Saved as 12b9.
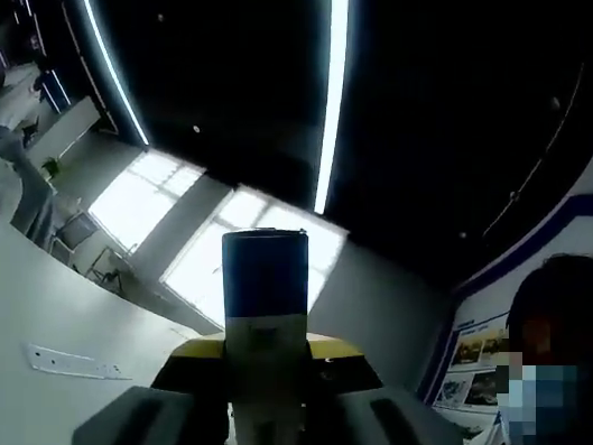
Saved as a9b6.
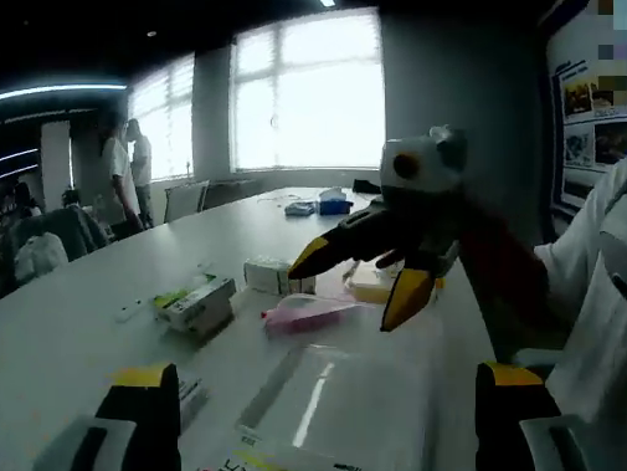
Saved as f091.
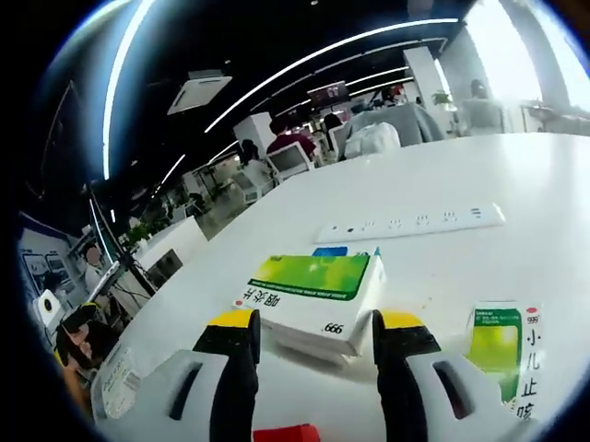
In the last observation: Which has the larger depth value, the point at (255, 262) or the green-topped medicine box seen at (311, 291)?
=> the point at (255, 262)
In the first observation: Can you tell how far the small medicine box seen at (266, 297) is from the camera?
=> 0.1m
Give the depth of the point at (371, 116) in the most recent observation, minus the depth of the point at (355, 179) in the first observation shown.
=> -1.6m
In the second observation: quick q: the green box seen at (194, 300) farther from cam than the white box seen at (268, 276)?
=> no
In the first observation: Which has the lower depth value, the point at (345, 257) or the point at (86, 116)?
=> the point at (345, 257)
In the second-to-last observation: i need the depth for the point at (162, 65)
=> 3.1m
